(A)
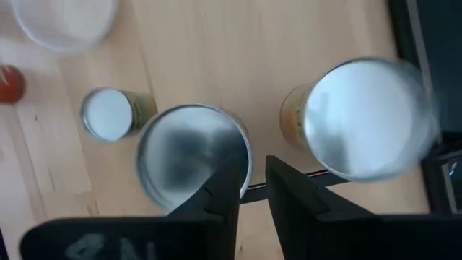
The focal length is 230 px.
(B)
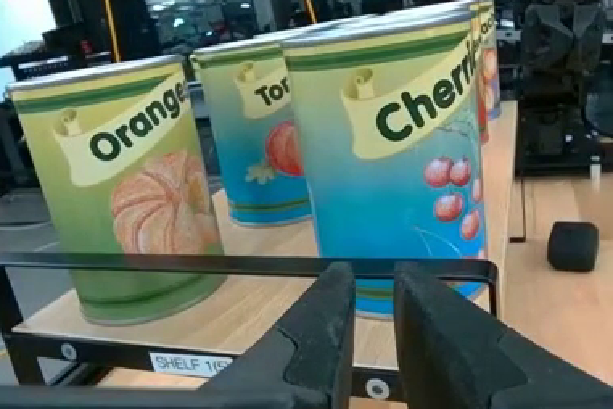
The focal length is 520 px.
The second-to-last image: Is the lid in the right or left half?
right
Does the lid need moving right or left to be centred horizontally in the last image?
right
